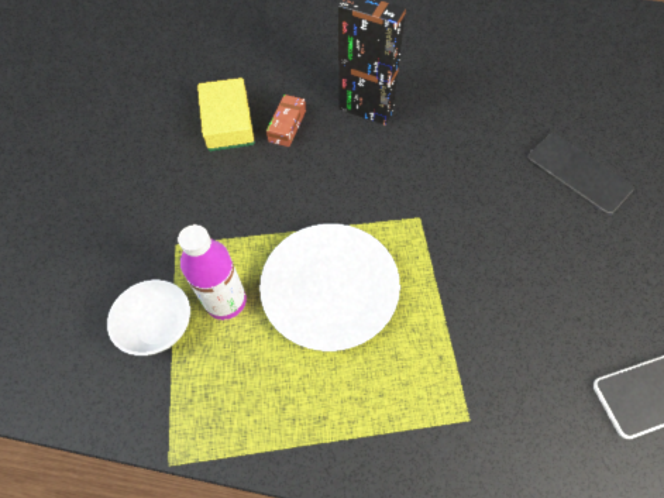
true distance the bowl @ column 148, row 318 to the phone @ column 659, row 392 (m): 0.649
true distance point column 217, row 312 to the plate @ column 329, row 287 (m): 0.148
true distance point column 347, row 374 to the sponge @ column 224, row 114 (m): 0.441
